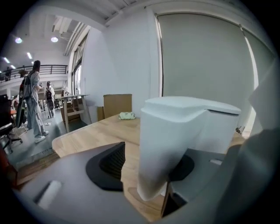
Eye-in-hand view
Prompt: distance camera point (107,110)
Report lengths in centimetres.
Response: Its depth is about 115.0 centimetres.

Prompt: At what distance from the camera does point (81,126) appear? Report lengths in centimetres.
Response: Roughly 136.2 centimetres.

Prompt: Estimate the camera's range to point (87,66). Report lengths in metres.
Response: Close to 1.368 metres.

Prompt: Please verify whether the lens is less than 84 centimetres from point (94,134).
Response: Yes

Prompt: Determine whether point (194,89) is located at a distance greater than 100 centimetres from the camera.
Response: No

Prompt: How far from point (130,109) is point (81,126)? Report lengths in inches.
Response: Looks like 59.6 inches.

